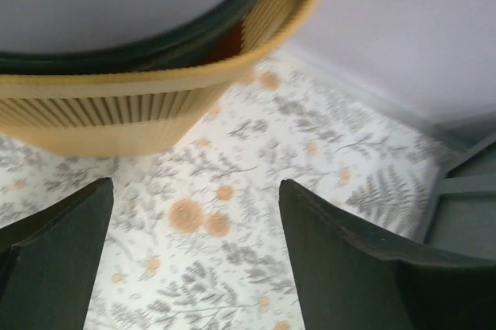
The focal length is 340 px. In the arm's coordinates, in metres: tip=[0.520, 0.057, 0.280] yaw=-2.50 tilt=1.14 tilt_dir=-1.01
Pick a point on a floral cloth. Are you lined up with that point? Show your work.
Floral cloth: pixel (196, 272)
Spot straight below the gripper: (157, 214)
Error right in the image: about 0.048 m
Error up in the image: about -0.065 m
Image right, in the arm's axes = (cos(yaw), sin(yaw)) = (cos(-2.50), sin(-2.50)) = (-0.801, -0.598)
Image up, in the arm's axes = (-sin(yaw), cos(yaw)) = (0.598, -0.801)
Move = error right * image right + error up * image up = 0.048 * (-0.801, -0.598) + (-0.065) * (0.598, -0.801) = (-0.077, 0.023) m
Target = tip + move = (0.520, 0.057) + (-0.077, 0.023) = (0.443, 0.080) m
Distance to move = sqrt((-0.077)^2 + 0.023^2) = 0.080 m
Lined up (within 0.02 m)? 0.080 >= 0.02, so no
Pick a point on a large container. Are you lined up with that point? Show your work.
Large container: pixel (109, 114)
Spot straight below the gripper: (157, 214)
Error right in the image: about -0.042 m
Error up in the image: about 0.042 m
Image right, in the arm's axes = (cos(yaw), sin(yaw)) = (cos(-2.50), sin(-2.50)) = (-0.801, -0.598)
Image up, in the arm's axes = (-sin(yaw), cos(yaw)) = (0.598, -0.801)
Move = error right * image right + error up * image up = -0.042 * (-0.801, -0.598) + 0.042 * (0.598, -0.801) = (0.059, -0.009) m
Target = tip + move = (0.520, 0.057) + (0.059, -0.009) = (0.579, 0.048) m
Distance to move = sqrt(0.059^2 + (-0.009)^2) = 0.060 m
Lined up (within 0.02 m)? 0.060 >= 0.02, so no
